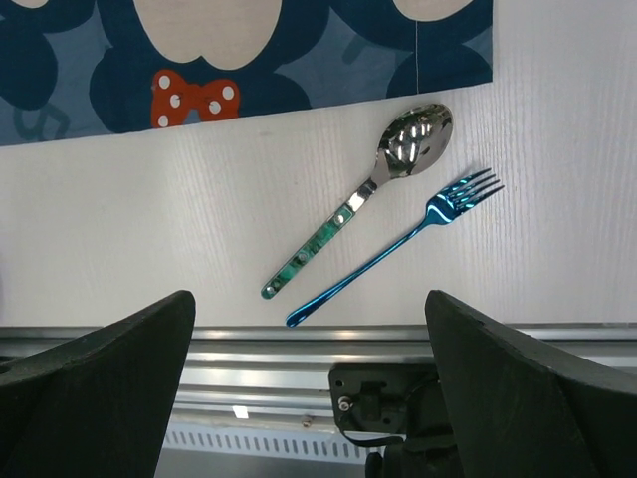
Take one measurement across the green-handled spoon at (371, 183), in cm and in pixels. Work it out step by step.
Physical span: about 21.0 cm
Endpoints: (262, 293), (447, 108)
Span in pixels = sqrt((447 - 262)^2 + (293 - 108)^2) = 262 px
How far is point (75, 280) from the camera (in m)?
0.40
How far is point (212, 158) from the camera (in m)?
0.32
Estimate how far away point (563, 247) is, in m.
0.29
